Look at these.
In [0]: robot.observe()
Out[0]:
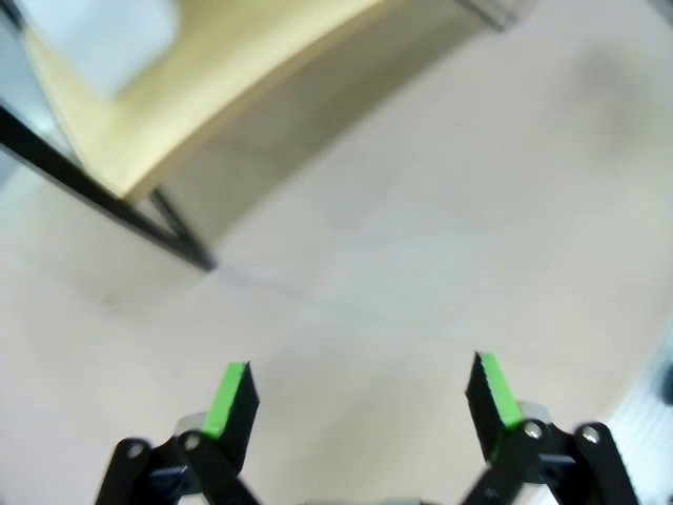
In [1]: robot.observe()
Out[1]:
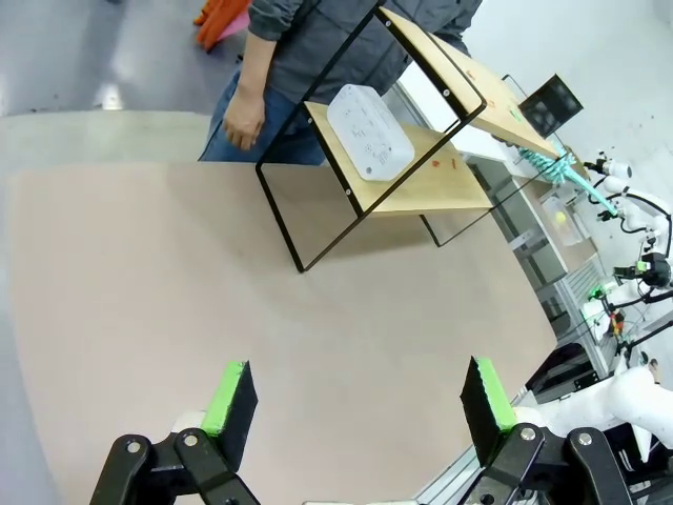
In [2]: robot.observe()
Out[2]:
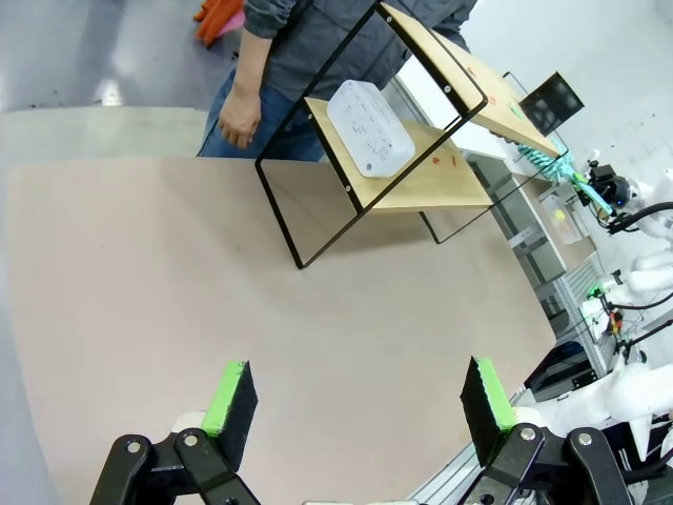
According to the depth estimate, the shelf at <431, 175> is 632mm from the camera.
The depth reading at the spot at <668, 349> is 2844mm.
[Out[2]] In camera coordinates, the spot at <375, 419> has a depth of 534mm.
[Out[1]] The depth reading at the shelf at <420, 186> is 599mm.
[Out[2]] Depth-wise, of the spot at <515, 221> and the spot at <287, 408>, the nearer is the spot at <287, 408>.
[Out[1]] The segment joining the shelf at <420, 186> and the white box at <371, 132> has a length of 156mm.
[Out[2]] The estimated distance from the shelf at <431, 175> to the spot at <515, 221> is 3278mm.
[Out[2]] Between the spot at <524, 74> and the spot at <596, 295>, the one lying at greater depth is the spot at <524, 74>.
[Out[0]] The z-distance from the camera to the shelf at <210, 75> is 175mm.
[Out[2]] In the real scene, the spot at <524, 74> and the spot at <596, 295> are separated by 2170mm, point to point.
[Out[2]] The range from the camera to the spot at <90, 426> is 314mm.
